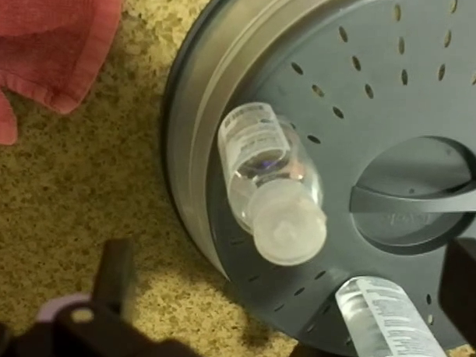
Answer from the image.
camera to the grey disc seen at 442,83 distance pls
1: 0.574 m
2: 0.261 m
=> 2: 0.261 m
What would you say the width of the cap seen at 287,215 is?
=> 0.024 m
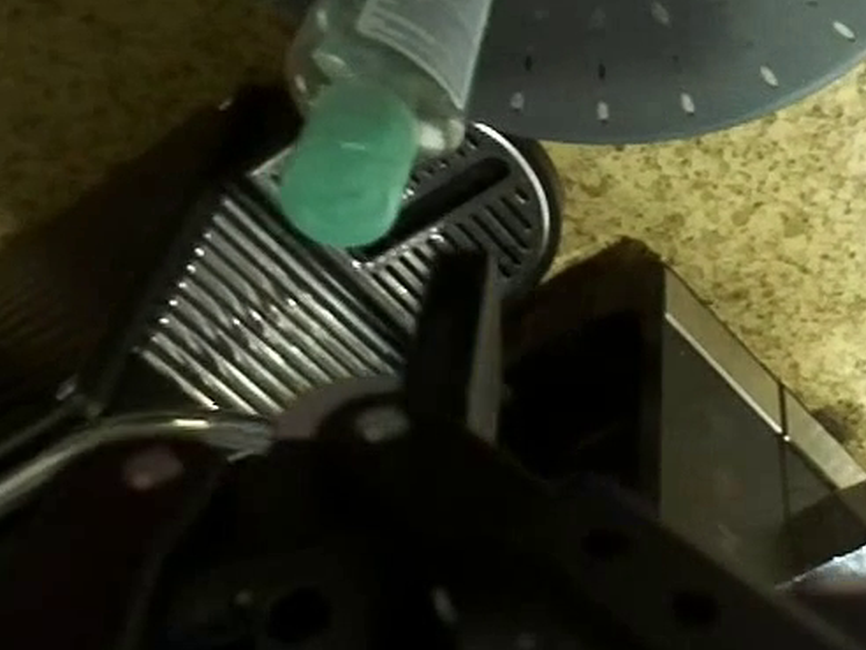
camera to the cap seen at 344,178 distance pls
1: 0.242 m
2: 0.386 m
=> 1: 0.242 m
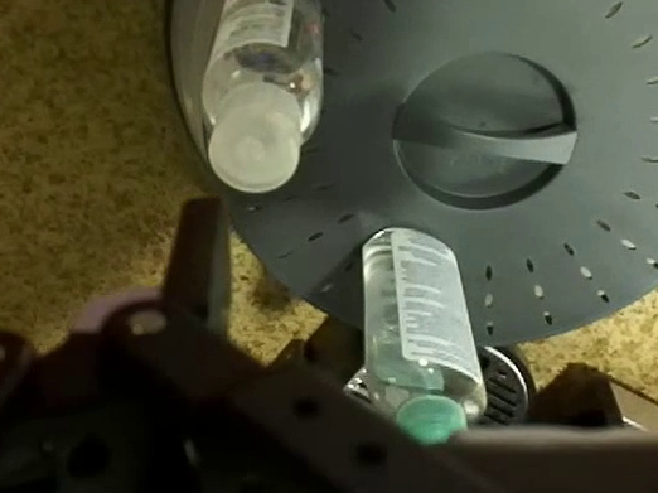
camera to the cap seen at 253,141 distance pls
1: 0.398 m
2: 0.240 m
=> 2: 0.240 m
